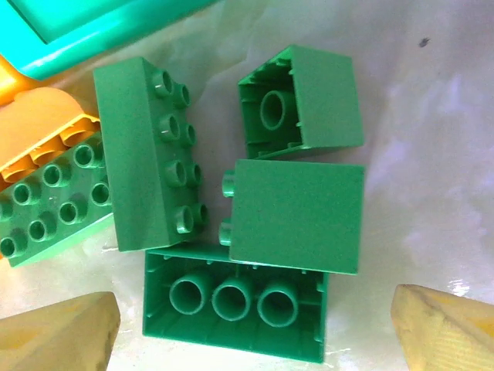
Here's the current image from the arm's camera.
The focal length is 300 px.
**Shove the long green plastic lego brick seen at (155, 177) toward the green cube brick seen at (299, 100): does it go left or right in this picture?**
right

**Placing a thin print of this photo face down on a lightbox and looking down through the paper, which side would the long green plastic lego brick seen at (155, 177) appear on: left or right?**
right

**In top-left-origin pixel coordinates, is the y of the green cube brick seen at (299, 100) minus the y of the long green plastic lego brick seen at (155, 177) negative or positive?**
negative

